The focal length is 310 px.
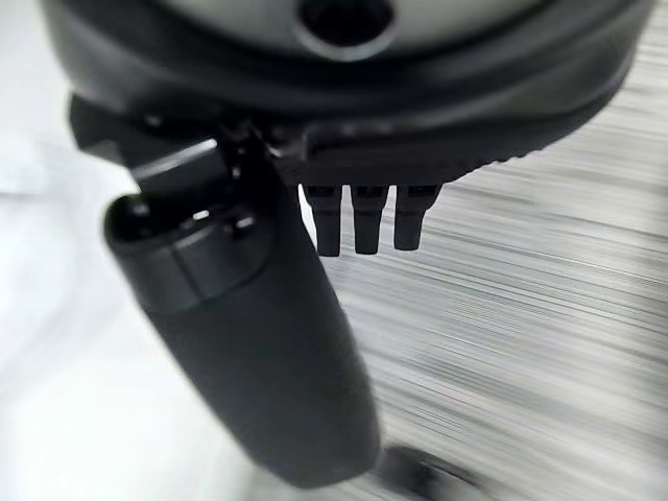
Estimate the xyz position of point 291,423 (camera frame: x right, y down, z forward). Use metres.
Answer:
(-0.013, 0.052, 0.101)

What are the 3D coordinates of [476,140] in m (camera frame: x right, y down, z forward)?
(0.030, -0.025, 0.066)

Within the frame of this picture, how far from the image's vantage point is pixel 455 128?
6.2 cm

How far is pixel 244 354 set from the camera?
0.084 m

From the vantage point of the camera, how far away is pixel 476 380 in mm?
529

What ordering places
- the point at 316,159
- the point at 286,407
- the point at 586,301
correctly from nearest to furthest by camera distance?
the point at 316,159 → the point at 286,407 → the point at 586,301

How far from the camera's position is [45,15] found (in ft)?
0.168

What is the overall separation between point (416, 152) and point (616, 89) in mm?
43

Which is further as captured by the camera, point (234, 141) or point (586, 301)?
point (586, 301)

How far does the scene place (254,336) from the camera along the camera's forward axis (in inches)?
3.21

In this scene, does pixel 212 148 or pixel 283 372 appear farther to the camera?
pixel 283 372

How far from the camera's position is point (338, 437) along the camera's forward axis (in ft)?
0.360

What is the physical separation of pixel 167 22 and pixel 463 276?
0.562 m

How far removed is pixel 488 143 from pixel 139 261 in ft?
0.256

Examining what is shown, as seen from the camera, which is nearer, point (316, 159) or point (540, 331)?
point (316, 159)

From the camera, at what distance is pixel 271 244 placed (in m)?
0.074

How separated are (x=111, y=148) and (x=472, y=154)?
0.075 metres

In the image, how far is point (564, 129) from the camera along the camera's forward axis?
6.7cm

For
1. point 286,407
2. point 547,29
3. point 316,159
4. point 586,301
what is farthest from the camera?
point 586,301

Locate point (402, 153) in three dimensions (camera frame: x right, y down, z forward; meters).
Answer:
(0.015, -0.024, 0.070)

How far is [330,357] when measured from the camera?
0.095 m
